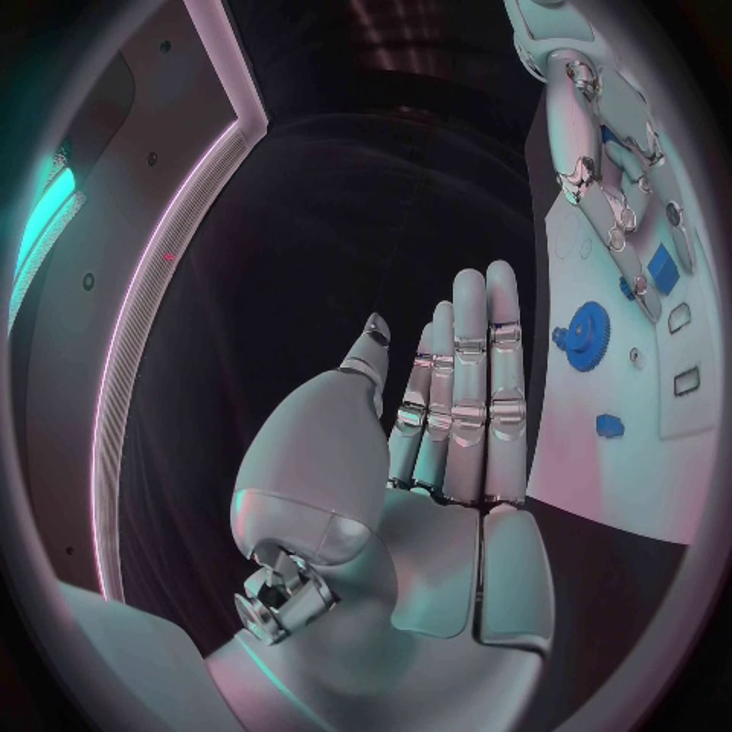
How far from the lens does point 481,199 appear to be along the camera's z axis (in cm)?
57.9

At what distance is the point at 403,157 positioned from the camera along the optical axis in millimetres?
683

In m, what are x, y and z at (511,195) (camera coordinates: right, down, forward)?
(0.533, -0.509, 0.562)

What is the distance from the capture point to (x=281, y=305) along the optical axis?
613 mm

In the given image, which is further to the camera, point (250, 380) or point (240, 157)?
point (240, 157)

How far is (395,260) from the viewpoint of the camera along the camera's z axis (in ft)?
1.896

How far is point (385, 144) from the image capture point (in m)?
0.724

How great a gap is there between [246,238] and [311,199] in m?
0.315

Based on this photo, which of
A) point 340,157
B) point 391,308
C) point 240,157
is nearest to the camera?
point 391,308

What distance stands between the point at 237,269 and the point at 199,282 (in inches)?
10.30

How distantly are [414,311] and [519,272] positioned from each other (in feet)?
1.163

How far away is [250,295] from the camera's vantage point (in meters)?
0.649

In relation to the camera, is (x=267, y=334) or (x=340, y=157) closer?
(x=267, y=334)

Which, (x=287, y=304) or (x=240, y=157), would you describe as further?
(x=240, y=157)

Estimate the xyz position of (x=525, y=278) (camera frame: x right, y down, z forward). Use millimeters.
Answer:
(471, -211, 496)

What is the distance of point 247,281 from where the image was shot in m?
0.667

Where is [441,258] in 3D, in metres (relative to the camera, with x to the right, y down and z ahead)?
(0.213, -0.253, 0.555)

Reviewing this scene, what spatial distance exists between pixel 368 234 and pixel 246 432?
62.5 cm

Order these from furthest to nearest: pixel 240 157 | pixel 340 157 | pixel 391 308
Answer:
pixel 240 157, pixel 340 157, pixel 391 308

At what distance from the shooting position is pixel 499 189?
1.891 feet

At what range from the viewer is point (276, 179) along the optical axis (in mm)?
798

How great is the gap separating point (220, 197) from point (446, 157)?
4.074 ft

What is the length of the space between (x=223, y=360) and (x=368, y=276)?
54.1 cm
